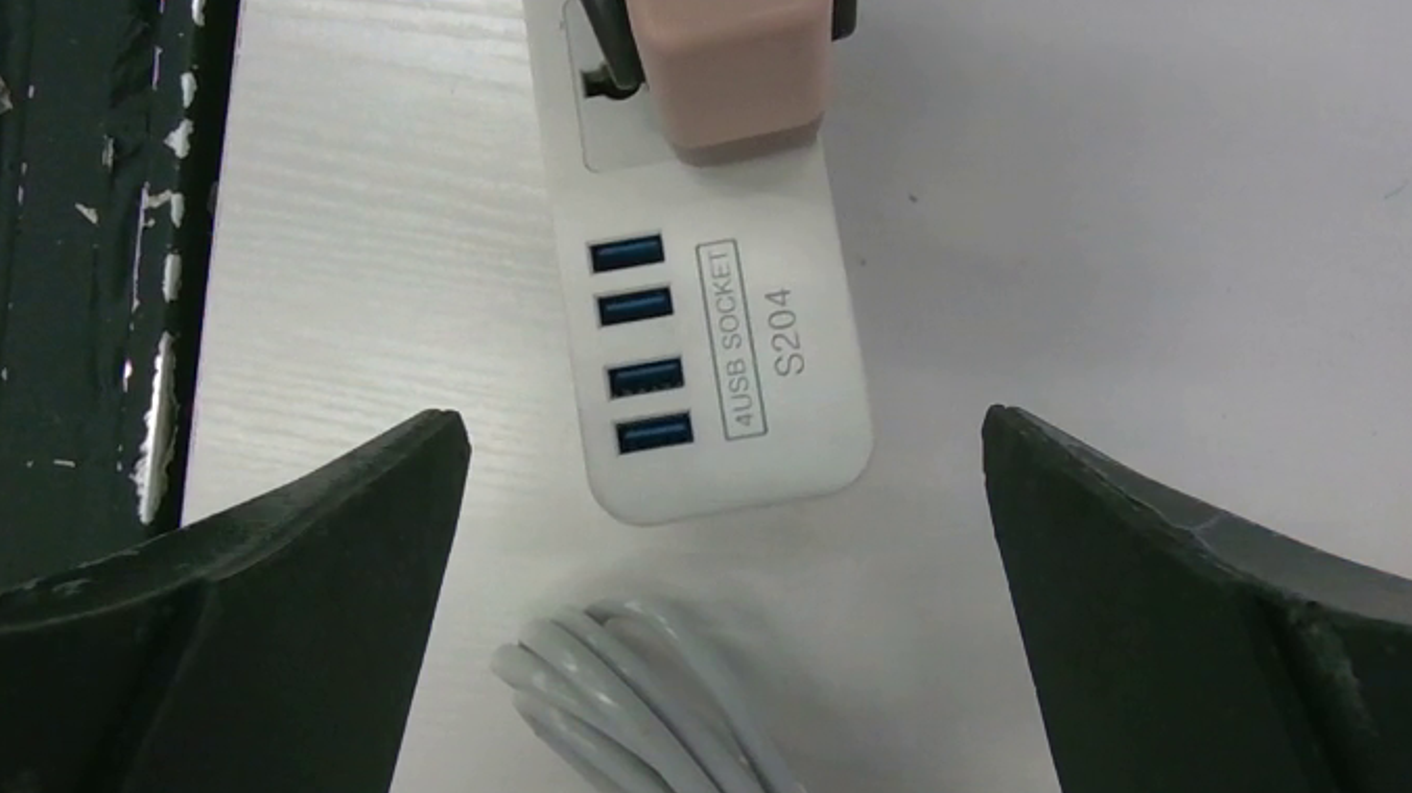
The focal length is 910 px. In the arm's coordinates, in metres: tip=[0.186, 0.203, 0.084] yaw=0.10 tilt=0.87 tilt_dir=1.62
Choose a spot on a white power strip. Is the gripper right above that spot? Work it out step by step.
White power strip: at (711, 324)
Going straight down, the gripper lands at: (718, 422)
Offset right in the picture ≈ -0.001 m
Offset up in the picture ≈ 0.016 m
Picture right, in the arm's axes = (cos(yaw), sin(yaw)) = (cos(0.10), sin(0.10)) = (0.995, 0.100)
Picture up, in the arm's axes = (-sin(yaw), cos(yaw)) = (-0.100, 0.995)
Move = offset right · picture right + offset up · picture up = -0.001 · (0.995, 0.100) + 0.016 · (-0.100, 0.995) = (-0.003, 0.016) m
New position = tip + move = (0.186, 0.203) + (-0.003, 0.016) = (0.183, 0.219) m
Distance to move = √((-0.003)² + 0.016²) = 0.016 m
Lined up (within 0.02 m)? 0.016 < 0.02, so yes
